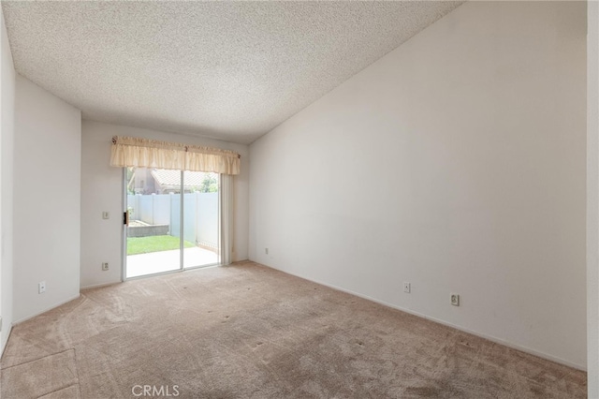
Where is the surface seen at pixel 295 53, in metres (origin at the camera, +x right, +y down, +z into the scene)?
(-0.05, -1.64, 2.93)

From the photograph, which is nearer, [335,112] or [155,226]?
[335,112]

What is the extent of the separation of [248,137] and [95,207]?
2735 mm

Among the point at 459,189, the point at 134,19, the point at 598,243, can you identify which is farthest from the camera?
the point at 459,189

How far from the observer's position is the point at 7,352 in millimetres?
2139

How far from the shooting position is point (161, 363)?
203cm

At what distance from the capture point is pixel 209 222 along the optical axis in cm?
514

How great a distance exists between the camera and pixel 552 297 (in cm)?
210

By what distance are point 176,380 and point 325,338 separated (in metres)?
1.25

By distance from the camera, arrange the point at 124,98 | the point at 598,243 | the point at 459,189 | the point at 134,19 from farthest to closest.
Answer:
the point at 124,98 → the point at 459,189 → the point at 134,19 → the point at 598,243

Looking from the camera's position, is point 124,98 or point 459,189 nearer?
point 459,189

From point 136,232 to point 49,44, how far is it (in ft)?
9.05

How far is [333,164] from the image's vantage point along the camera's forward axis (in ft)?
12.5

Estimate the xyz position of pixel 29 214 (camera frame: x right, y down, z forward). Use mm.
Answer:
(-2892, 155, 2789)

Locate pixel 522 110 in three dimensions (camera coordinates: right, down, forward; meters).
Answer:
(1.92, -0.76, 2.23)

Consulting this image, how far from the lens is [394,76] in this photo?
313cm

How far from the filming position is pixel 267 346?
229 cm

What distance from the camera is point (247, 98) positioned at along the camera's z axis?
12.2 feet

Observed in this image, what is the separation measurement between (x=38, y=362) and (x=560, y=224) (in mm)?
4226

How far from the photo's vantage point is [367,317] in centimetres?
285

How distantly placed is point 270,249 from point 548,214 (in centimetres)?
401

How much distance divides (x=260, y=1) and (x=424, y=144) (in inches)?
83.3
